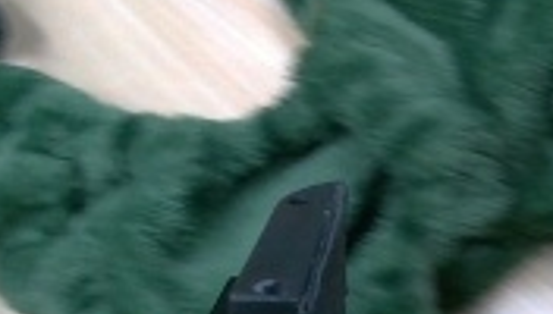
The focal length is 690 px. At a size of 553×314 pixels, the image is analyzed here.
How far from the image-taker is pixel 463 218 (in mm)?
150

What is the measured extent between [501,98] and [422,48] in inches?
0.99

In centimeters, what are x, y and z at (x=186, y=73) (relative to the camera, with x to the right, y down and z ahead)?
(-2.9, -2.8, 23.9)

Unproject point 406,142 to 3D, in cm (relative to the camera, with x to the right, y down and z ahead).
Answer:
(3.0, -0.3, 15.4)

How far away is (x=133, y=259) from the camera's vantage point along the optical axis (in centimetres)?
16.5

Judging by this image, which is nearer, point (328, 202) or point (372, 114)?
point (328, 202)

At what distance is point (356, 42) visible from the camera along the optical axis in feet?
0.555

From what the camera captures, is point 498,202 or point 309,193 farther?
point 498,202

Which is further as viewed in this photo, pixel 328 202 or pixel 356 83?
pixel 356 83

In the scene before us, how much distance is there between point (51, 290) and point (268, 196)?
5.4 cm

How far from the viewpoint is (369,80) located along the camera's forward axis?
162 mm

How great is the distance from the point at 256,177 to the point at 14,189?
59mm

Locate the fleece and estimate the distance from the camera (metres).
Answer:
(441, 76), 0.162 metres

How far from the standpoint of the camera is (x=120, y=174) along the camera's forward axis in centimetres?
17.7

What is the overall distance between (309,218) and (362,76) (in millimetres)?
79

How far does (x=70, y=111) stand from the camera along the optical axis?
18.8 cm

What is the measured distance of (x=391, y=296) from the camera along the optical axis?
5.63 inches

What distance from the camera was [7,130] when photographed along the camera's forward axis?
192 millimetres
